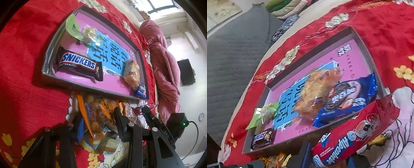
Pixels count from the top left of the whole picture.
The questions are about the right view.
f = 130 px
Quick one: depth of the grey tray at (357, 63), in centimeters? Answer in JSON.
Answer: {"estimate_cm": 20.9}
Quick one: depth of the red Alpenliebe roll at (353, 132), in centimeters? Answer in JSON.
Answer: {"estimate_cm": 8.1}
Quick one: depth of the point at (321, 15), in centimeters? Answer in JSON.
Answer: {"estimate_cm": 66.3}
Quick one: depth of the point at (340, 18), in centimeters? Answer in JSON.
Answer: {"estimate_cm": 41.3}
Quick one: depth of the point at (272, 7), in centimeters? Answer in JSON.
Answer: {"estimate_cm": 164.3}
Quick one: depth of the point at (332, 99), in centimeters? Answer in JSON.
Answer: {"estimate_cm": 16.1}
